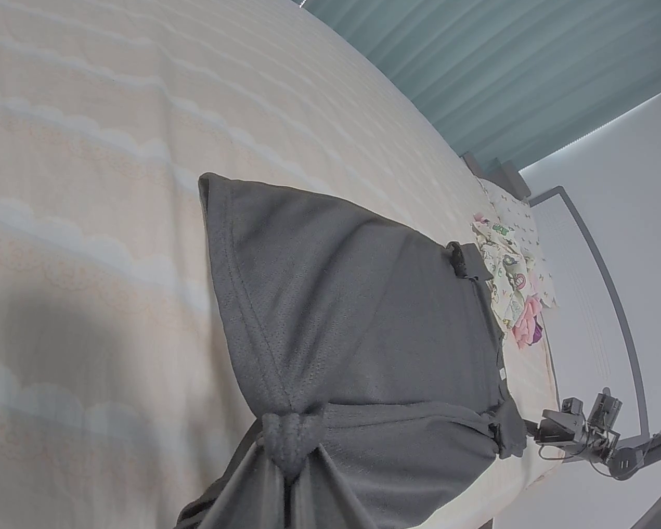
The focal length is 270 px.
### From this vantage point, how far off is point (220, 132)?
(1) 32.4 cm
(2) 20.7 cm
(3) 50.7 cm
(2) 20.7 cm

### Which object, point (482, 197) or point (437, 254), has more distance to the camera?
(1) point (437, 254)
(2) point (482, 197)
(2) point (482, 197)

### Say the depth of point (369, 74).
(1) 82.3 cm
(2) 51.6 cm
(1) 82.3 cm

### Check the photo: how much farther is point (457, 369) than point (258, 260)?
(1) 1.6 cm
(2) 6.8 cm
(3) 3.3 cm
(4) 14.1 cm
(4) 14.1 cm

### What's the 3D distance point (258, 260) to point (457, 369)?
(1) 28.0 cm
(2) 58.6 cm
(1) 28.0 cm

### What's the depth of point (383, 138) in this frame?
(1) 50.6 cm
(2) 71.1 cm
(1) 50.6 cm

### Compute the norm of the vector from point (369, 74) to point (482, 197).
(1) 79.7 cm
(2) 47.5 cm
(1) 79.7 cm

